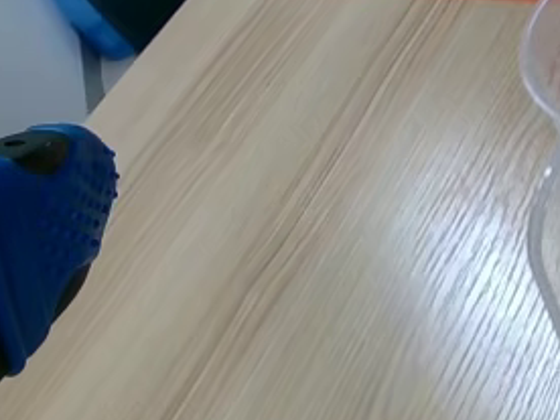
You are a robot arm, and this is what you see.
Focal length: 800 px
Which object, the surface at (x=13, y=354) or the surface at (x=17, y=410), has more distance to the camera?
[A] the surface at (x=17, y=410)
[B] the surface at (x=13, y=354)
A

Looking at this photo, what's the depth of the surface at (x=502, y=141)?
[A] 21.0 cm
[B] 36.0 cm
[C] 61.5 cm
B

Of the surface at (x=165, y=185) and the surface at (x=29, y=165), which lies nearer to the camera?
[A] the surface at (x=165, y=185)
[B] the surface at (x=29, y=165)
B

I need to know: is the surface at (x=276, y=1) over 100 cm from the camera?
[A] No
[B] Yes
A

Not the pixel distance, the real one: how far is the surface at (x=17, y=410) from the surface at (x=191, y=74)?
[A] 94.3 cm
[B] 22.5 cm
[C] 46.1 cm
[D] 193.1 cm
B

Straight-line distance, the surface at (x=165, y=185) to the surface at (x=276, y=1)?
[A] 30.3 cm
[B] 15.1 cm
B

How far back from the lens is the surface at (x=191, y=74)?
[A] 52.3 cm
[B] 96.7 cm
A

